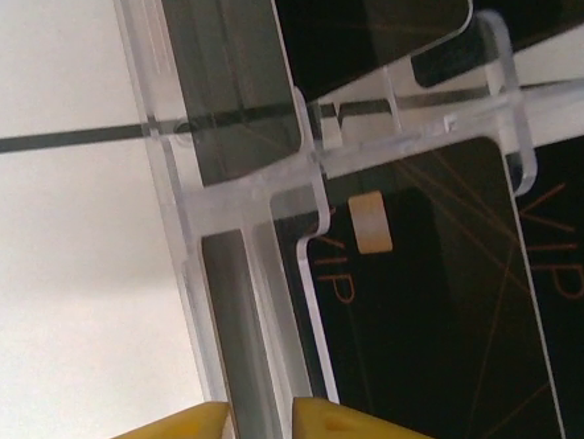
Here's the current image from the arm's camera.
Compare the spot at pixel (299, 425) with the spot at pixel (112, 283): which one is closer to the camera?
It's the spot at pixel (299, 425).

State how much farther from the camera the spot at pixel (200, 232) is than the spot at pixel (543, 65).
Just about 2.2 inches.

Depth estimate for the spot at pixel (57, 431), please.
Estimated at 5.2 inches.

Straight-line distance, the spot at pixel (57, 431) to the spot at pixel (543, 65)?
About 5.4 inches apart.

